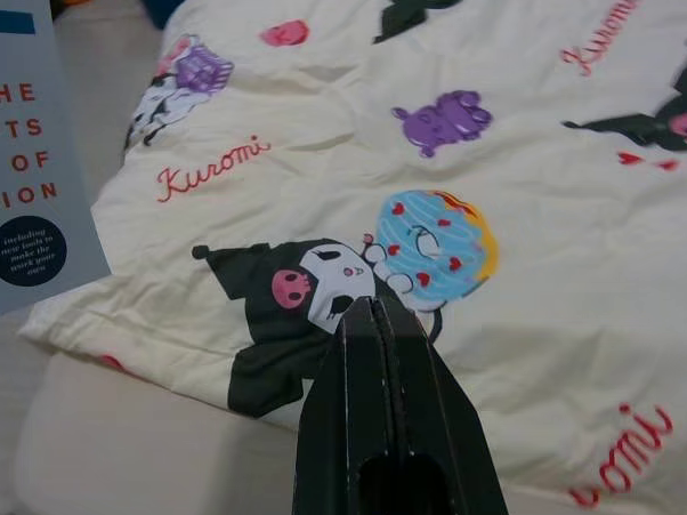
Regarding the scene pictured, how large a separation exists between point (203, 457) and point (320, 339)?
0.137m

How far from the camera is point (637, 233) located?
1.420 ft

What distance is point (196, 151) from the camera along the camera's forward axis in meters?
0.569

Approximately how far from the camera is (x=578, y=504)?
0.351 m

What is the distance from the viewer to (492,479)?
67 mm

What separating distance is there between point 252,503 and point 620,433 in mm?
277

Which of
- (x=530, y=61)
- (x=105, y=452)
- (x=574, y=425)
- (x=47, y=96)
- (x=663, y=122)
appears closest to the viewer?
(x=47, y=96)

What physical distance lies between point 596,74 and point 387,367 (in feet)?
2.061

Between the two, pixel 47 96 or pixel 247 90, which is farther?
pixel 247 90

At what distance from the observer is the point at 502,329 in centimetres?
38.2

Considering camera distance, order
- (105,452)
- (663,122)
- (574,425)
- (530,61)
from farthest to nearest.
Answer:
(530,61) > (663,122) > (105,452) > (574,425)

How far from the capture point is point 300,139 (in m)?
0.560

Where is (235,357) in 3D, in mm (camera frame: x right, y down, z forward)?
(-97, 91, 428)

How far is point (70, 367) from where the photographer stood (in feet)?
1.555

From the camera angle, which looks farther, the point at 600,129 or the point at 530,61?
the point at 530,61

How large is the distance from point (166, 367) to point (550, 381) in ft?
1.080

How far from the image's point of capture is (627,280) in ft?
1.300

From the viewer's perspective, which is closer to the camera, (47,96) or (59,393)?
(47,96)

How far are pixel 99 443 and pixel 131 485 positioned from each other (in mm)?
54

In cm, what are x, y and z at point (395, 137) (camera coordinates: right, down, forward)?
(6.0, -13.8, 55.0)

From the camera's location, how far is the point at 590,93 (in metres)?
0.563

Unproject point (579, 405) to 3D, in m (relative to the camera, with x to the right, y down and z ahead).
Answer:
(0.172, 0.108, 0.351)

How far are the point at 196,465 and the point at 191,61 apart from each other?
55.2 cm
